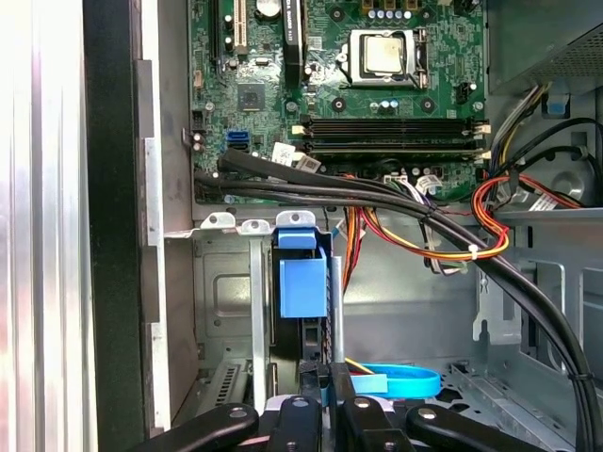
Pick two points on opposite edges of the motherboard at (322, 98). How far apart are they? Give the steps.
Real span: about 24.4 cm
Edges: (190, 98), (483, 98)
Span in the image = 483 - 190 = 293 px
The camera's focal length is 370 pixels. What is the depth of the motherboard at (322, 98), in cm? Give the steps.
Depth = focal length * real span / span in the image = 370 * 24.4 / 293 = 30.8 cm
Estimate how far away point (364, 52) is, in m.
0.300
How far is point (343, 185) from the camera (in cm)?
24.1
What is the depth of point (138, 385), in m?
0.148
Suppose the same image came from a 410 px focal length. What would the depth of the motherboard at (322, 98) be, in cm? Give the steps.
Depth = focal length * real span / span in the image = 410 * 24.4 / 293 = 34.1 cm
